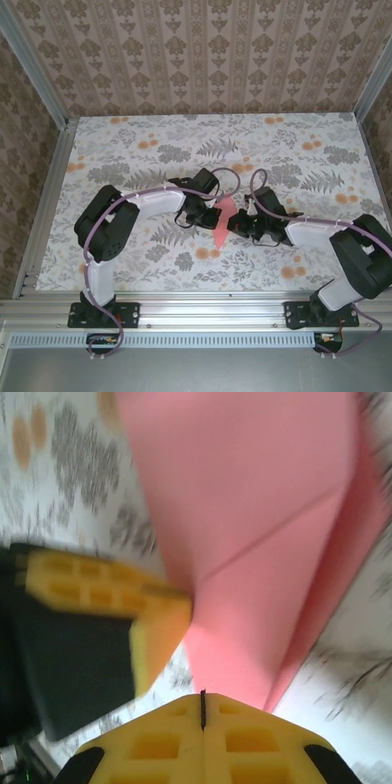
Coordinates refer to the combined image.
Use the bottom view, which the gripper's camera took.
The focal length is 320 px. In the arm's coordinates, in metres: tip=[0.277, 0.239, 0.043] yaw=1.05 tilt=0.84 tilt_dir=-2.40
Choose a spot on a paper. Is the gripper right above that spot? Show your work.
Paper: at (263, 539)
Going straight down, the gripper lands at: (268, 672)
Error right in the picture ≈ -0.003 m
Error up in the picture ≈ 0.048 m
Picture right, in the arm's axes = (cos(yaw), sin(yaw)) = (cos(1.05), sin(1.05)) = (0.498, 0.867)
Picture up, in the arm's axes = (-sin(yaw), cos(yaw)) = (-0.867, 0.498)
Move = error right × picture right + error up × picture up = -0.003 × (0.498, 0.867) + 0.048 × (-0.867, 0.498) = (-0.043, 0.021) m
Goal = tip + move = (0.277, 0.239) + (-0.043, 0.021) = (0.234, 0.260) m
Length of the move = √((-0.043)² + 0.021²) = 0.048 m
Lined up (within 0.02 m)? 0.048 ≥ 0.02, so no
